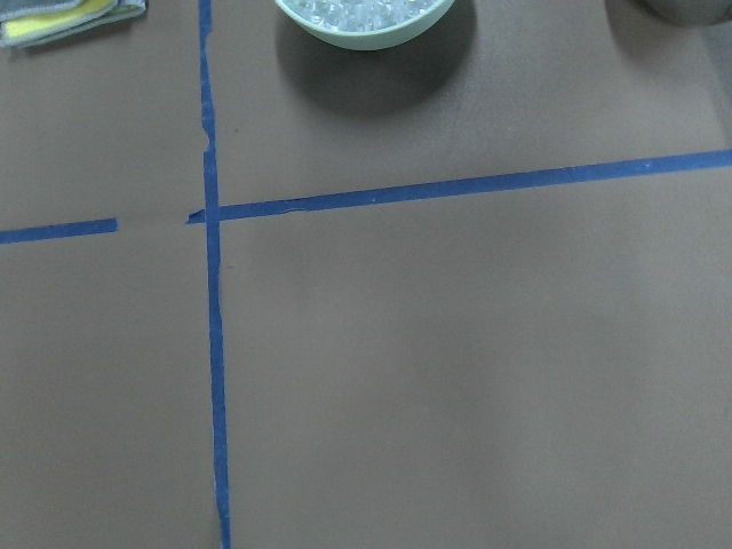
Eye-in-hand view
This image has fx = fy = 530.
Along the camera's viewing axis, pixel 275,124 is 36.5 cm out.
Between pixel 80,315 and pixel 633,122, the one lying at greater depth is pixel 80,315.
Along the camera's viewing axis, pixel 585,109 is 33.3 cm out.
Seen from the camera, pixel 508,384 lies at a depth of 32.7 cm.
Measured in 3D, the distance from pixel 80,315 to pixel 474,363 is 27.7 cm.
